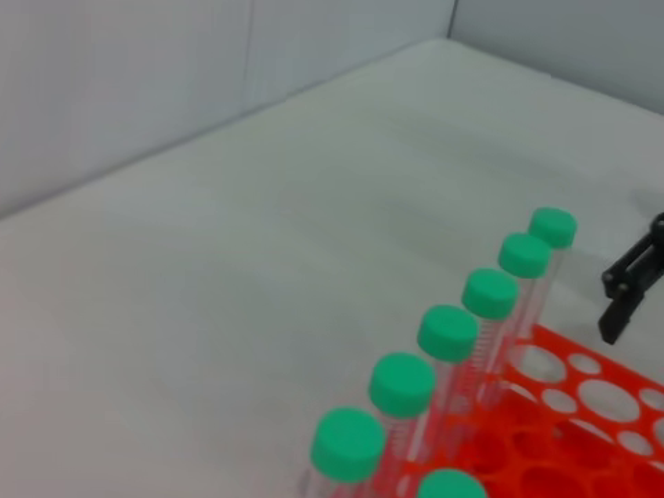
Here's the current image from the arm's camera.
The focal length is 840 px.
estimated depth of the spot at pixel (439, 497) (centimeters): 22.9
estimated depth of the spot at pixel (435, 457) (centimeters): 34.0
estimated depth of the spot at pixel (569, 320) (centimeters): 52.4
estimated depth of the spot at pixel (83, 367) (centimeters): 41.6
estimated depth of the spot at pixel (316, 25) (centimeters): 71.0
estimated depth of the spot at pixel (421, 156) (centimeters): 68.3
